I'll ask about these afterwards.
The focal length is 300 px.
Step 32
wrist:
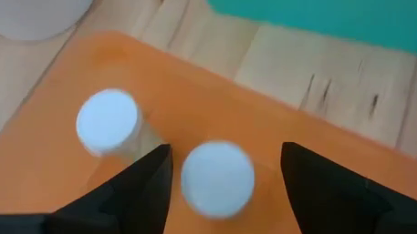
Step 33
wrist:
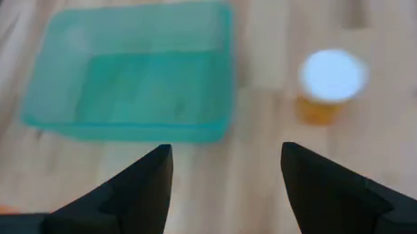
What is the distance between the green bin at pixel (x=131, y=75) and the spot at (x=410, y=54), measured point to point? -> Approx. 29.3 centimetres.
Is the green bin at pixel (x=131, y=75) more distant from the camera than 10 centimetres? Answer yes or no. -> Yes.
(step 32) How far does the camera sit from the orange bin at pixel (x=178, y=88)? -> Approx. 19.1 centimetres.
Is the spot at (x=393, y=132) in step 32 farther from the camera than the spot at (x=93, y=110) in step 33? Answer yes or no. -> No.
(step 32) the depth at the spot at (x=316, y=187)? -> Approx. 8.1 centimetres.
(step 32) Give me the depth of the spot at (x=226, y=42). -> Approx. 20.0 centimetres.
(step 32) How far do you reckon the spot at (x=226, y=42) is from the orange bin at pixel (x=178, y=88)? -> Approx. 4.7 centimetres.
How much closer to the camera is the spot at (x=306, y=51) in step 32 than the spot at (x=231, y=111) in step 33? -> 10.5 centimetres.
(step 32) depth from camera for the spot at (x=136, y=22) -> Approx. 21.7 centimetres.
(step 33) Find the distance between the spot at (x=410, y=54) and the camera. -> Approx. 29.9 centimetres.
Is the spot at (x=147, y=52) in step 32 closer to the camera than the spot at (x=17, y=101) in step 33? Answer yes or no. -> Yes.
